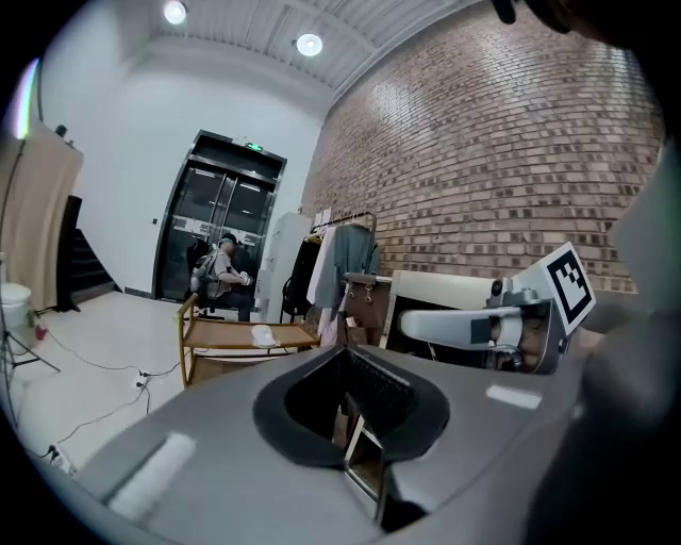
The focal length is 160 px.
foreground pick, the spot at pixel (333, 339) vs the cart @ (214, 337) = cart @ (214, 337)
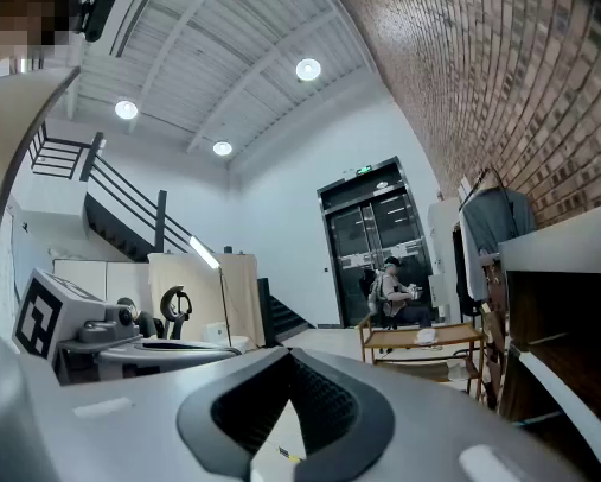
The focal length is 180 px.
foreground pick, the spot at pixel (253, 312) vs the spot at pixel (268, 208) = spot at pixel (253, 312)
